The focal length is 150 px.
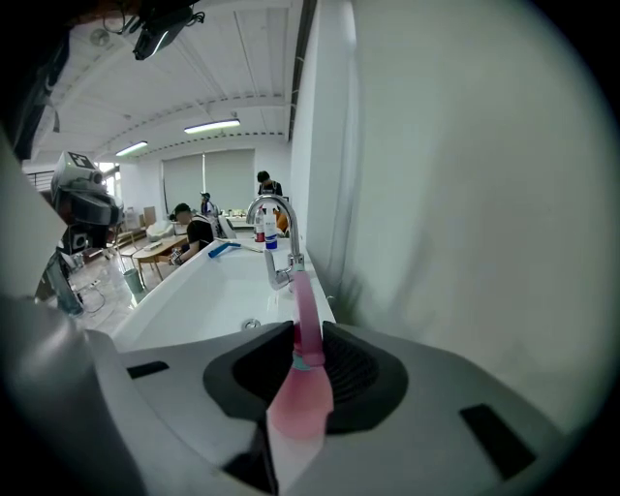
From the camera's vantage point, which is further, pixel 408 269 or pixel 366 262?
pixel 366 262

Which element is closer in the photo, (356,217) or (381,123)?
(381,123)

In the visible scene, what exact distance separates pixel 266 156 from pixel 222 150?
1383 mm

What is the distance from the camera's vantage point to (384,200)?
0.381 m

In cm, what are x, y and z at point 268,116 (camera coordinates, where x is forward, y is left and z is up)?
(255.9, 95.3, 296.7)

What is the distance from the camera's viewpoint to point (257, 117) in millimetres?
2547

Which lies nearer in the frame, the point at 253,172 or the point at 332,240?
the point at 332,240

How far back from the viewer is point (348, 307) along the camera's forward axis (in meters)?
0.624

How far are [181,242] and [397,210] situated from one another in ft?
8.675

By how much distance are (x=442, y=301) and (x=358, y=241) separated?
364 millimetres

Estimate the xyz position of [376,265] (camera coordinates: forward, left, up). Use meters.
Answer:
(0.429, -0.201, -0.054)

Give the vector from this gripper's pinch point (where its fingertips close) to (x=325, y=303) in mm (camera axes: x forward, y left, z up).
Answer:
(211, -38, -72)

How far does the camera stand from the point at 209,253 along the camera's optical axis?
0.586m

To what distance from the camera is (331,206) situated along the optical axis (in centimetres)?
60.5

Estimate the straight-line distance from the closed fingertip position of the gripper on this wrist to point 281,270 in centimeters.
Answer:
24.3

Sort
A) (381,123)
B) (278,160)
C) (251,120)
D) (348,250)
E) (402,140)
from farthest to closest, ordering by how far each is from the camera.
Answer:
(278,160)
(251,120)
(348,250)
(381,123)
(402,140)

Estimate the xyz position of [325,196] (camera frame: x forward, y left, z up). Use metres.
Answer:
(0.586, -0.061, 0.218)

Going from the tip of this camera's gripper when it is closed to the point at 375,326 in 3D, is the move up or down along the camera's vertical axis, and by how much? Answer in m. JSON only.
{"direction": "down", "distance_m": 0.198}

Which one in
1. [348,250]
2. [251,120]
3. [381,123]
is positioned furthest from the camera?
[251,120]

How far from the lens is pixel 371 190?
1.445 feet

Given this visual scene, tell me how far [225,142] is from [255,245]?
14.958ft

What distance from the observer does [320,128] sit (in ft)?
1.590

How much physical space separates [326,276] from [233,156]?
4655 millimetres

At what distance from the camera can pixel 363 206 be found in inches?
19.50

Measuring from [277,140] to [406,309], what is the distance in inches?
184.77

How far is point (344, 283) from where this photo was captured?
0.685m

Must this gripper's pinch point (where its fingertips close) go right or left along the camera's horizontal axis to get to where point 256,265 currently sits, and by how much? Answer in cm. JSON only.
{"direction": "left", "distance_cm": 23.0}
